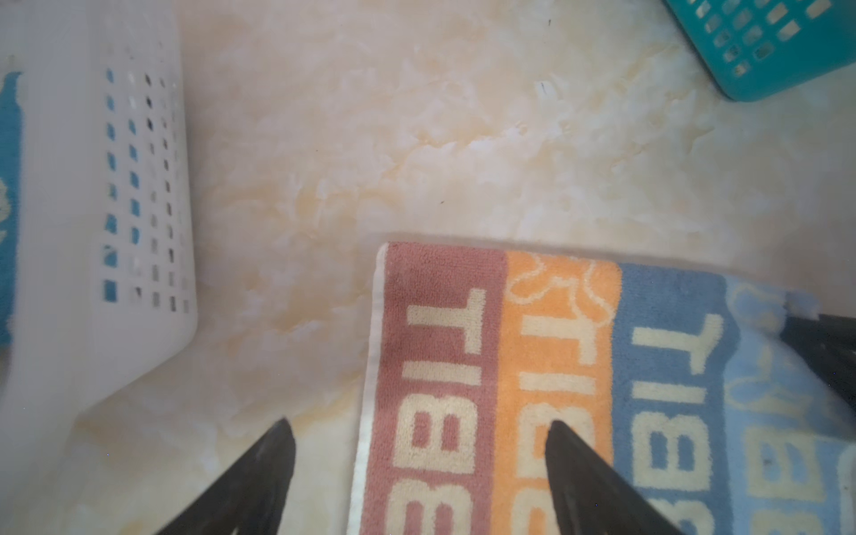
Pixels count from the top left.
### To push the teal basket at (765, 43) aside, should the gripper travel along the left or right part of the frame?
Right

### Which way, left or right, should you tell someone standing behind the camera and facing the same way to turn so the white basket at (105, 290) is straight ahead?
Left

### If you stood opposite the camera facing the lens, which side is the teal basket at (765, 43) on, left or right?
Left

